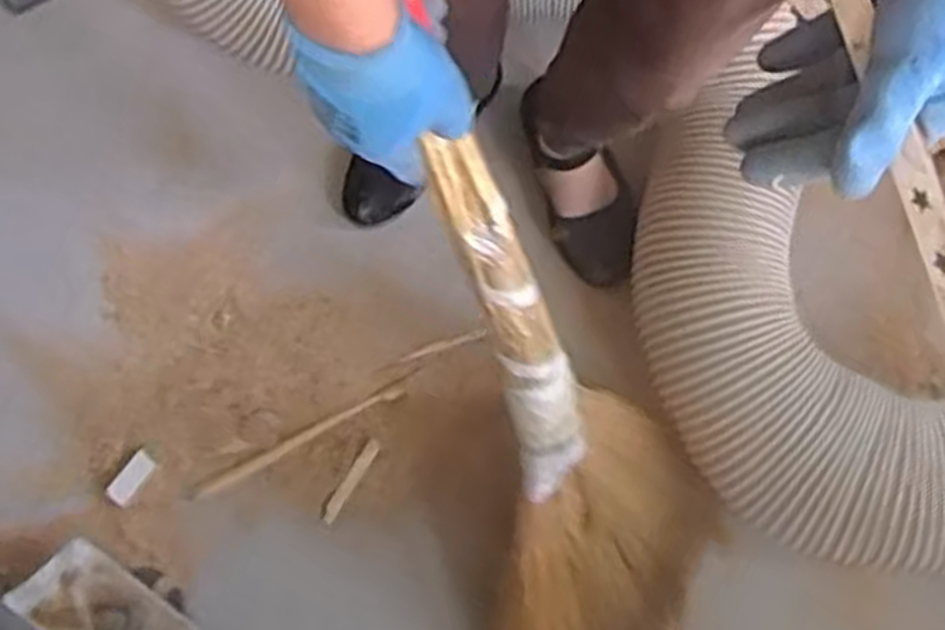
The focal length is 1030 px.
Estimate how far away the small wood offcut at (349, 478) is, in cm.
111.5
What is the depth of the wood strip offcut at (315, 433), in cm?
111.8
